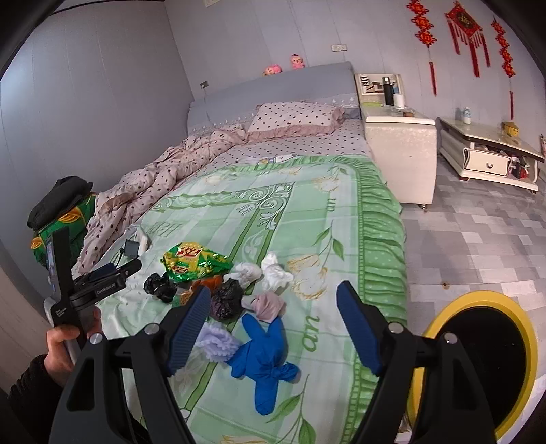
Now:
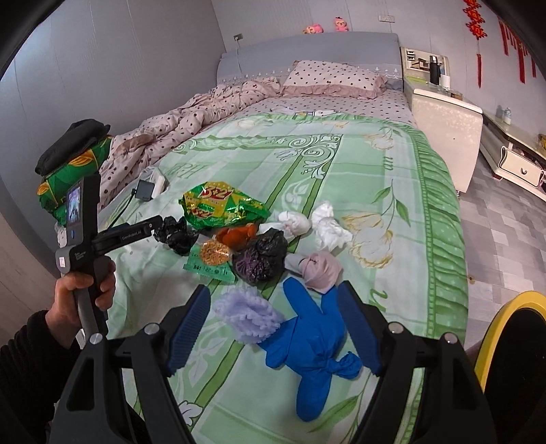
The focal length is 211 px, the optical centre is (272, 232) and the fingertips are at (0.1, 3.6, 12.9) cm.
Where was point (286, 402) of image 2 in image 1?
[248, 402]
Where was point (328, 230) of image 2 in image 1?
[272, 275]
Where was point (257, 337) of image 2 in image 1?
[221, 356]
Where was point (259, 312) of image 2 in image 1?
[221, 338]
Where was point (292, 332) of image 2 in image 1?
[247, 351]
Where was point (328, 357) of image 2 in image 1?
[271, 366]
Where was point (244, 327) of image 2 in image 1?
[211, 349]
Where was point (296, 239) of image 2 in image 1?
[252, 283]
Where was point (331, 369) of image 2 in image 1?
[275, 374]
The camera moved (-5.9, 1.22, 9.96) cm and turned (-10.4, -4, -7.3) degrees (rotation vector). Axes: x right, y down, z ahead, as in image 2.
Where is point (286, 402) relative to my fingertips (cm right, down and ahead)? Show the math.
In image 1: (248, 402)
Lens distortion: too large to triangulate
Depth ≈ 16.6 cm
Right of the camera ≈ 1.5 cm
Down from the camera ≈ 17.7 cm
Offset = (right, down, depth) − fingertips = (1.5, 17.7, 16.6) − (0.1, 3.6, 12.9) = (1.4, 14.1, 3.7) cm
Between the fingers? no
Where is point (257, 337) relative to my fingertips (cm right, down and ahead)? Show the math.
In image 1: (221, 356)
Lens distortion: too large to triangulate
Depth ≈ 21.2 cm
Right of the camera ≈ -1.7 cm
Down from the camera ≈ 11.5 cm
Offset = (right, down, depth) − fingertips = (-1.7, 11.5, 21.2) − (0.1, 3.6, 12.9) = (-1.8, 7.9, 8.3) cm
Between the fingers? no
